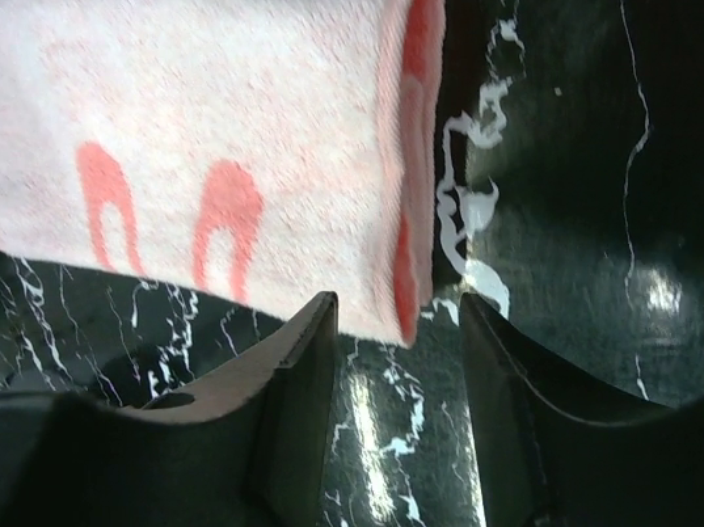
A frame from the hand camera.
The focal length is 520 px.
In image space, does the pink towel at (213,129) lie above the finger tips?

Yes

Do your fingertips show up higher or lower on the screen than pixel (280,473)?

Higher

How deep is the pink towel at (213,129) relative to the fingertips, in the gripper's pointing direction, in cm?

7.6 centimetres

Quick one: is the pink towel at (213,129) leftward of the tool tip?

Yes

